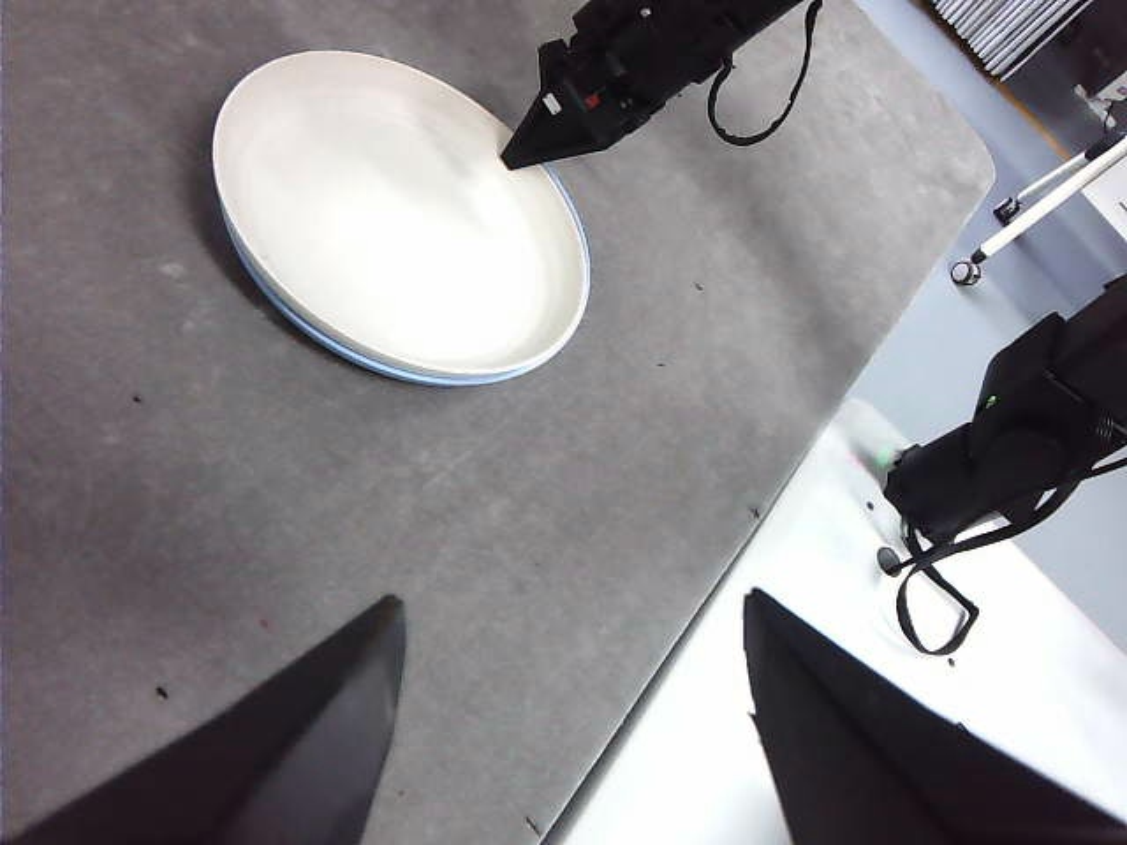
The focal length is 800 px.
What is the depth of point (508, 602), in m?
0.381
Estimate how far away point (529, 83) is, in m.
0.554
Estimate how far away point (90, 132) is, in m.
0.384
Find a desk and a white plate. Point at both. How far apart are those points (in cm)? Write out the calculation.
Desk: pixel (530, 530), depth ≈ 40.4 cm
White plate: pixel (397, 212), depth ≈ 44.6 cm
Difference across the image ≈ 18.8 cm
Depth difference = 44.6 − 40.4 = 4.2 cm
Straight-line distance = √(difference across the image² + depth difference²) = √(18.8² + 4.2²) = 19.3 cm
